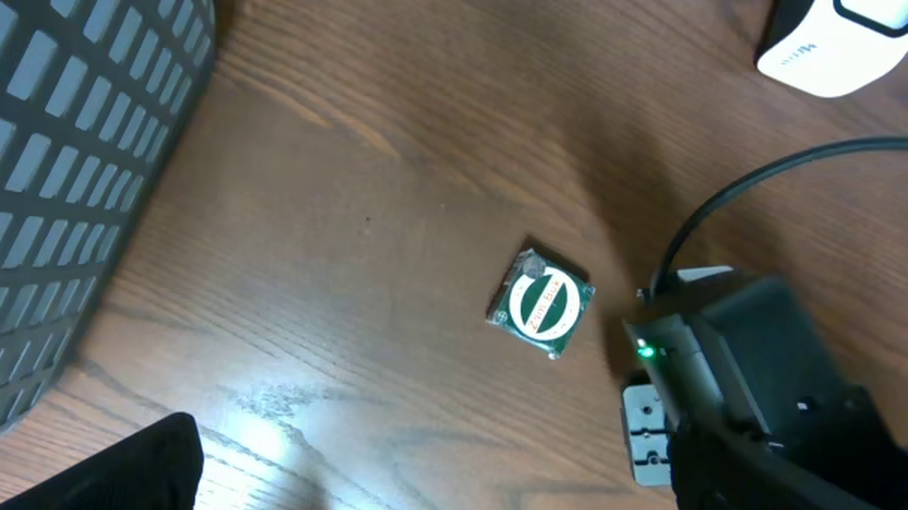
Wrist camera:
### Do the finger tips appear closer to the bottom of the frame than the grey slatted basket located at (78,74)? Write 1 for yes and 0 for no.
1

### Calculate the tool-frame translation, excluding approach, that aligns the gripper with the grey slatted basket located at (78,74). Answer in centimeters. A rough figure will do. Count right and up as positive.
-15, +6

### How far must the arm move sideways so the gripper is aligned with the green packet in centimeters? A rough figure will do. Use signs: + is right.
+9

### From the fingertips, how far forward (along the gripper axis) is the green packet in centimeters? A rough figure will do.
26

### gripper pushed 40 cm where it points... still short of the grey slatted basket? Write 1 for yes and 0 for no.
0

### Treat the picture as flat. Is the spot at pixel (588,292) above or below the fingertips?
above

